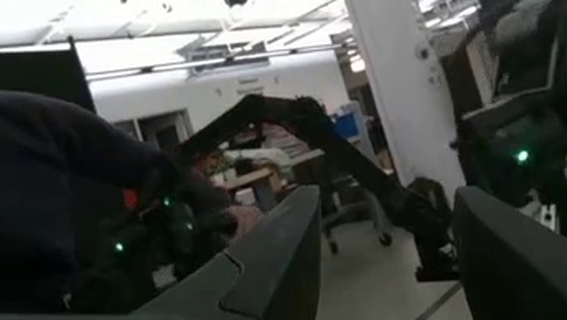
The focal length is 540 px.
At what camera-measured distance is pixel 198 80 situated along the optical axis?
16.532ft

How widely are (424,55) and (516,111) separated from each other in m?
3.978

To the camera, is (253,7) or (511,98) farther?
(253,7)

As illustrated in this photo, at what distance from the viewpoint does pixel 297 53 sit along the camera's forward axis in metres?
5.082

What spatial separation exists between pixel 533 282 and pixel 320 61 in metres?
5.123

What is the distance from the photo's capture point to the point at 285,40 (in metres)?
5.041

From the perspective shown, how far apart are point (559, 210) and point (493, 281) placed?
75.4 centimetres

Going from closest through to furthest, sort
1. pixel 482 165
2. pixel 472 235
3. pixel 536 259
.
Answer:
pixel 536 259, pixel 472 235, pixel 482 165

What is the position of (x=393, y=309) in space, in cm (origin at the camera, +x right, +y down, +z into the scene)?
(64.1, 85.7, 313.7)

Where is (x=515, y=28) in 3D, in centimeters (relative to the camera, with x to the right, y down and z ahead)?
(18.2, -10.2, 39.8)

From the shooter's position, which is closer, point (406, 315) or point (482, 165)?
point (482, 165)

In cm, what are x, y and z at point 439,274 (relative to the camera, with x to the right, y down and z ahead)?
(26.7, 19.5, 91.3)

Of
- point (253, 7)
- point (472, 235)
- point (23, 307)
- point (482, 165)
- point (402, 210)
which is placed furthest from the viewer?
point (253, 7)

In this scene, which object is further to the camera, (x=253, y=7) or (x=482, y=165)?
(x=253, y=7)

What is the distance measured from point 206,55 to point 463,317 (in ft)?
10.945

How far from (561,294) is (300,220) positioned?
41mm

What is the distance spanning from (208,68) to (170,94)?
16.58 inches

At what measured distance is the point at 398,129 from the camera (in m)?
4.233

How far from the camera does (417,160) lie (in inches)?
166.38

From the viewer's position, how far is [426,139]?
4204 millimetres

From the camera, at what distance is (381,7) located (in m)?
4.139

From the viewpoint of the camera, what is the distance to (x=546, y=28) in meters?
0.375

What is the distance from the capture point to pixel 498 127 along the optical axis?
379 millimetres
